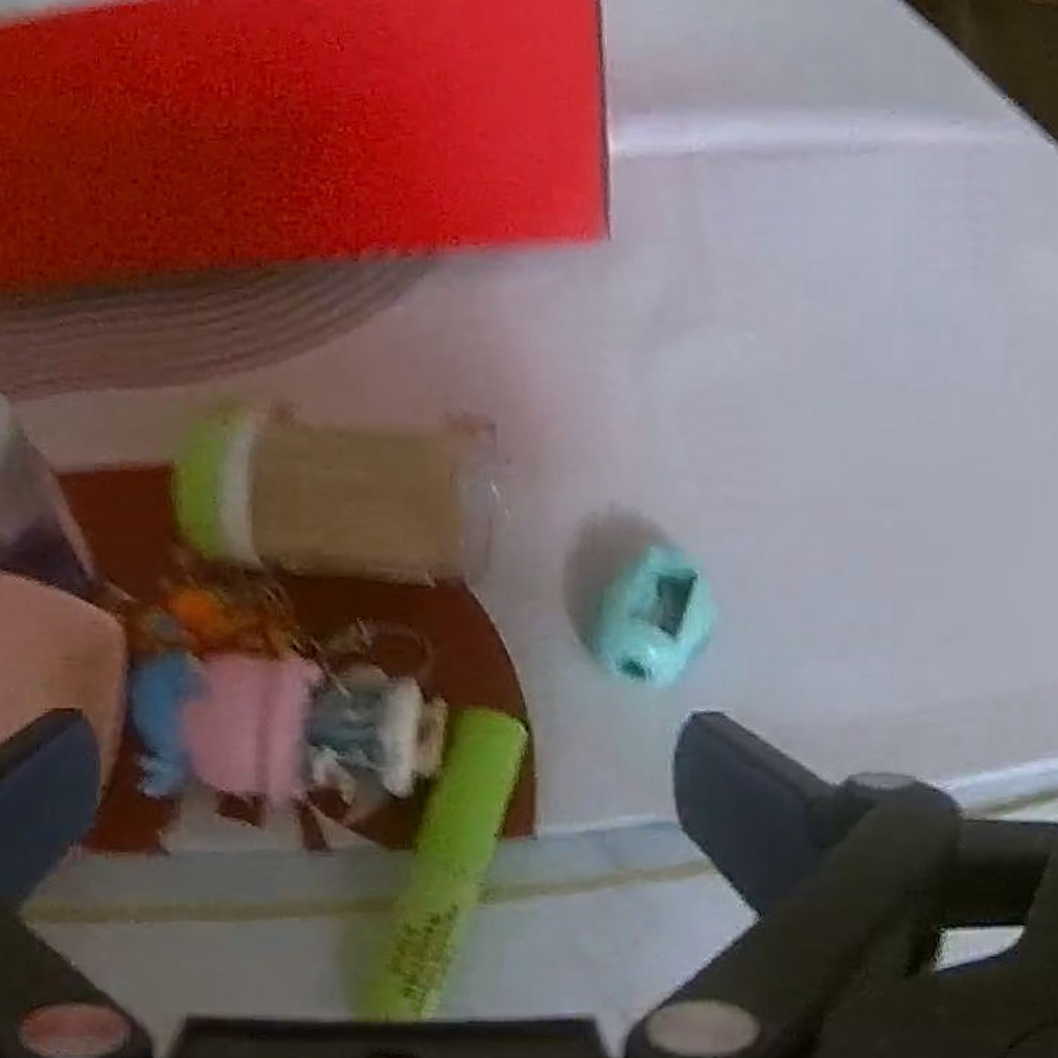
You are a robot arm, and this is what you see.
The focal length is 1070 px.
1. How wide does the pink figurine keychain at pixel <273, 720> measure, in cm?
2.9
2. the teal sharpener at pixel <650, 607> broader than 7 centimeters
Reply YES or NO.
NO
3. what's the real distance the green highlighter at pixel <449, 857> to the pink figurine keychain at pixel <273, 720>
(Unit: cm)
5.1
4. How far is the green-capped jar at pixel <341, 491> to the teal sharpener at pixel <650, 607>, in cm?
8.2
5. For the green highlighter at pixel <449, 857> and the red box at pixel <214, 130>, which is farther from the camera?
red box
